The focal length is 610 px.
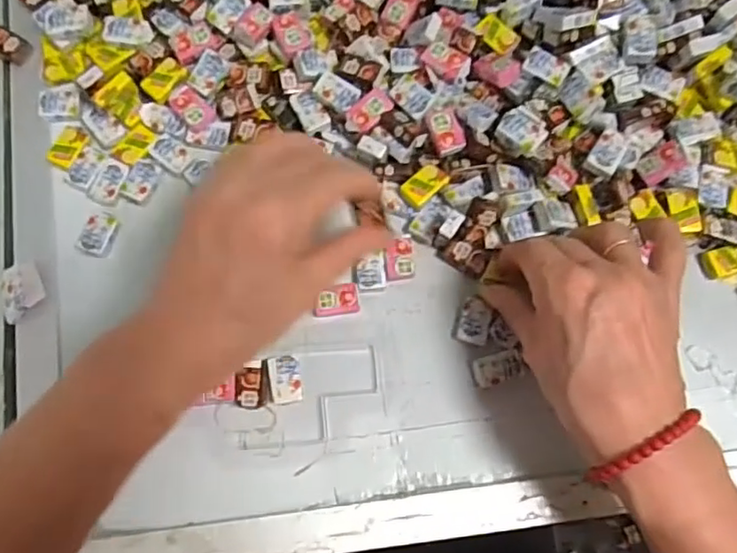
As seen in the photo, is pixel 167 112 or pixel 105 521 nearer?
pixel 105 521

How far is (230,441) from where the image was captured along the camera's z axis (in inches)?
13.21

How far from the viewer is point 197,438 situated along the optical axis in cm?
33.4

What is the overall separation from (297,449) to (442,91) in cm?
23.1

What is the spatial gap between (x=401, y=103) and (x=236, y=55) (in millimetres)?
109

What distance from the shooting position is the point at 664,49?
1.243 feet

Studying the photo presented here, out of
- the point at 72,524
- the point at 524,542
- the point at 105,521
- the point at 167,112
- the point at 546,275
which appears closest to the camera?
the point at 72,524

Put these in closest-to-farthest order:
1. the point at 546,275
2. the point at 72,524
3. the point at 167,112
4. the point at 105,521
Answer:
the point at 72,524 → the point at 546,275 → the point at 105,521 → the point at 167,112

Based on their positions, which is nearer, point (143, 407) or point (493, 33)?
point (143, 407)

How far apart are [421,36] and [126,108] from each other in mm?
188

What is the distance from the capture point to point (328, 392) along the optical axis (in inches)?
13.55

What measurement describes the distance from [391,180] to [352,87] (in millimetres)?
60

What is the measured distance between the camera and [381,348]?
0.352 metres

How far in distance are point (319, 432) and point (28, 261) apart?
0.200 m

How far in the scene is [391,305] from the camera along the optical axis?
35.9cm

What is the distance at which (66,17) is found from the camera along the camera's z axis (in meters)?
0.372

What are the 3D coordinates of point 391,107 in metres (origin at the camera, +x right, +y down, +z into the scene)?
(0.014, -0.100, 0.368)

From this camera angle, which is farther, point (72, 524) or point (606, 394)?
point (606, 394)

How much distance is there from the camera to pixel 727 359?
1.178ft

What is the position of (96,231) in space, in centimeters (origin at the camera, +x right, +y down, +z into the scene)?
(-16.1, -2.6, 35.5)

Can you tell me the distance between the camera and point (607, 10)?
0.371 m

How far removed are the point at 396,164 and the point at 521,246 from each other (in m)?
0.095

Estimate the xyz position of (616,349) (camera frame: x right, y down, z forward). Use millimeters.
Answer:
(108, 32, 272)
